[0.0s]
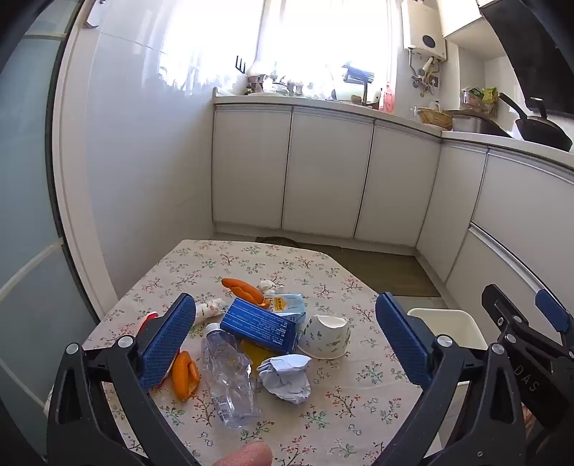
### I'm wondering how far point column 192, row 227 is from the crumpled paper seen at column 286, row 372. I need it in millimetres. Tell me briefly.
Around 895mm.

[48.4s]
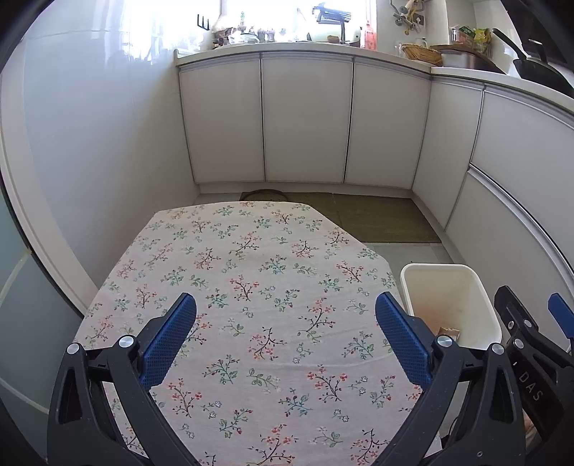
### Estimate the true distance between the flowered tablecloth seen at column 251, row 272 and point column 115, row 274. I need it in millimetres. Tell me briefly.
Best guess: 318mm.

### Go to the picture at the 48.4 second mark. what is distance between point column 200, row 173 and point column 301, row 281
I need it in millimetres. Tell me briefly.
It comes to 940mm.

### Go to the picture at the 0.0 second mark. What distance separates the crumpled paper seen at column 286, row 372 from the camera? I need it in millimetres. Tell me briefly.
The crumpled paper seen at column 286, row 372 sits about 243mm away.

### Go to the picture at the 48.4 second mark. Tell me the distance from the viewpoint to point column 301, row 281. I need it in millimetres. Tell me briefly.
389mm or so.

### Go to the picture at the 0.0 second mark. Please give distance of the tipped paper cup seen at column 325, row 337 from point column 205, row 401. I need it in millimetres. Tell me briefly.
Roughly 207mm in a straight line.

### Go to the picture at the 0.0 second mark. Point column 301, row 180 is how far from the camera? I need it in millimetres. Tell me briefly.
Roughly 1073mm.

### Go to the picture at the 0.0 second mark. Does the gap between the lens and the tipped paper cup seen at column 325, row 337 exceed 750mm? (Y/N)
N

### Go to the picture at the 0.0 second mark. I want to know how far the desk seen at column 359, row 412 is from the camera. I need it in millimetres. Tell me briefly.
Roughly 232mm.

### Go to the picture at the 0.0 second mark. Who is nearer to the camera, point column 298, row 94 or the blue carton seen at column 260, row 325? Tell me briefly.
The blue carton seen at column 260, row 325 is in front.

